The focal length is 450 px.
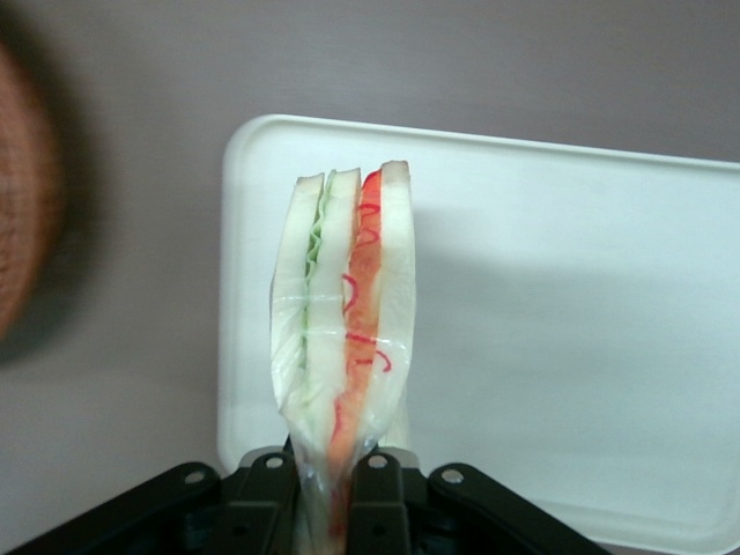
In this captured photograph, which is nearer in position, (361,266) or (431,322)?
(361,266)

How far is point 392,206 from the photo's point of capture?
156mm

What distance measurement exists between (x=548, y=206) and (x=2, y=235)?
0.33 metres

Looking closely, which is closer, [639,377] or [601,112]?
[601,112]

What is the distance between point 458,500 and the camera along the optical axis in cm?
10.1

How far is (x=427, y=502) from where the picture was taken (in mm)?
107

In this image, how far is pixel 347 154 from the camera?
284 millimetres

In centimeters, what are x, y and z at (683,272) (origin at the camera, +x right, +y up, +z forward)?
(19.6, 0.7, 28.1)

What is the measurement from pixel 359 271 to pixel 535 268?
0.18 meters

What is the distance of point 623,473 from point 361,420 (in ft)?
0.92

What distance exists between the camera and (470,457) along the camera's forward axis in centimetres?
32.5

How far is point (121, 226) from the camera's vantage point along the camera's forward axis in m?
0.31

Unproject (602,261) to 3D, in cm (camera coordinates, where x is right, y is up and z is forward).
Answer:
(14.6, 1.4, 28.4)

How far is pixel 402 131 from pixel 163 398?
262mm

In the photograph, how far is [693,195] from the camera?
27.1 centimetres

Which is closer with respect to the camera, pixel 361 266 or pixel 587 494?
pixel 361 266

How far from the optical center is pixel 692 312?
0.29 metres

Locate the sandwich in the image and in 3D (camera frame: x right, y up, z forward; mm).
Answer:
(342,348), at (-9, -19, 130)
